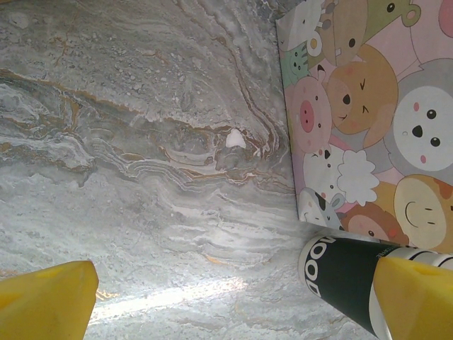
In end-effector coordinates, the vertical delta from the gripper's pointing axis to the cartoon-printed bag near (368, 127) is 0.6 in up.
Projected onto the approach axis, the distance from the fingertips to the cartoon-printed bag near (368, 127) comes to 4.8 in.
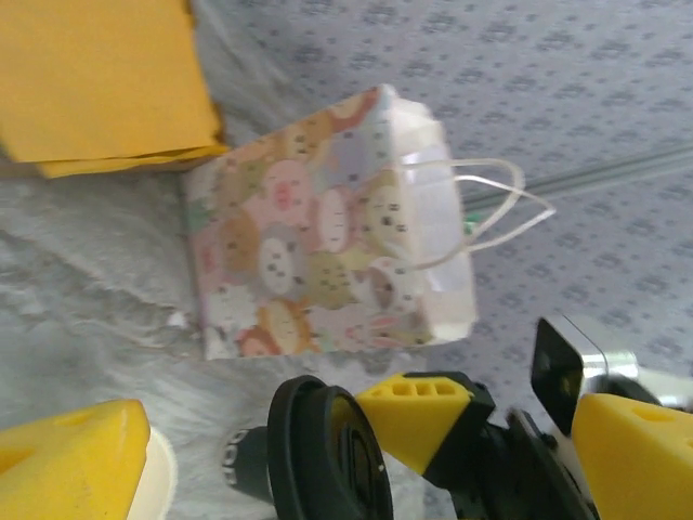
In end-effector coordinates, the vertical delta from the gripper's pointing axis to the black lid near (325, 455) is 2.6 in down.
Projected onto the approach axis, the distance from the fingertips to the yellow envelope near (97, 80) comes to 12.4 in.
